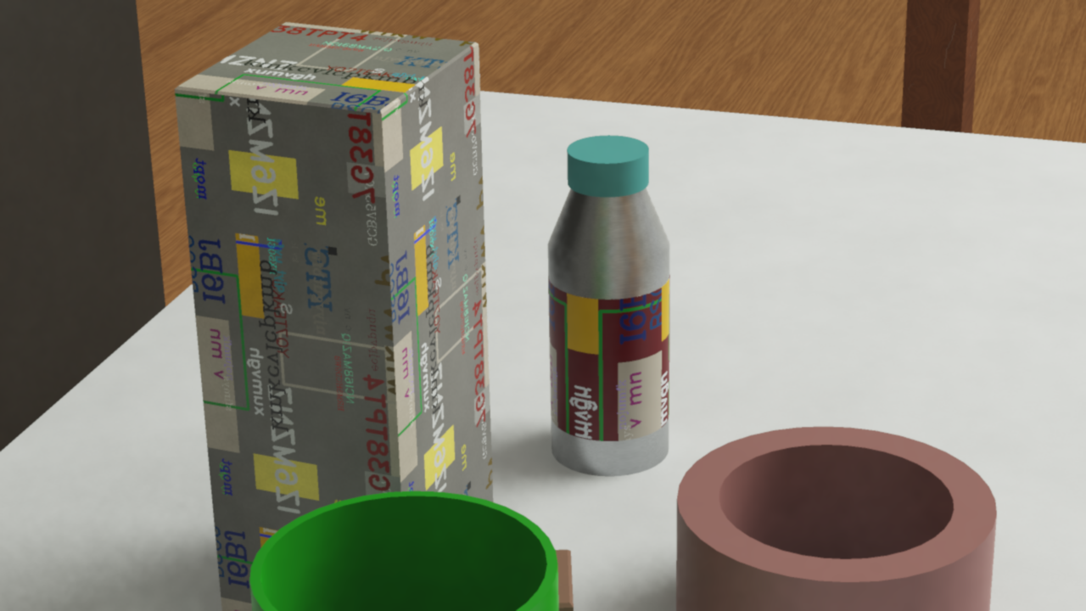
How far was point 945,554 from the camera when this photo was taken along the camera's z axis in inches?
27.22

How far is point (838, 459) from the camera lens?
76.1 cm

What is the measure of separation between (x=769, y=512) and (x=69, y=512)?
10.25 inches

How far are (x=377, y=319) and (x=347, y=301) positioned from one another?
11 mm

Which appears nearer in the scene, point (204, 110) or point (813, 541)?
point (204, 110)

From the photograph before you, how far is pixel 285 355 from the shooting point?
69.8 cm

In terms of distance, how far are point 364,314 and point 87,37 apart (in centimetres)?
64.0

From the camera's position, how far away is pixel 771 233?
1057 mm

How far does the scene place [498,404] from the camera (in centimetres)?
89.8

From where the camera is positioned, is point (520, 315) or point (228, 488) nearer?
point (228, 488)

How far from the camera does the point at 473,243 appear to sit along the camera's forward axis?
0.729 m

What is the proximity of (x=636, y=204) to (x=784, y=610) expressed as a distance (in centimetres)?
18.4

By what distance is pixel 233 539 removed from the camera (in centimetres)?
73.6

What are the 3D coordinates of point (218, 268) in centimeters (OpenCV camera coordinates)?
(-10.1, -1.2, 69.5)

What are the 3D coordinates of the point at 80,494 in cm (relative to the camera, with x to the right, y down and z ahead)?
(-17.4, 7.1, 83.6)

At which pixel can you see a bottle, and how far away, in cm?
(609, 314), 81.3 cm

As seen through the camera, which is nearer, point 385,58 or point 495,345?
point 385,58

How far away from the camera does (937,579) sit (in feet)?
2.249
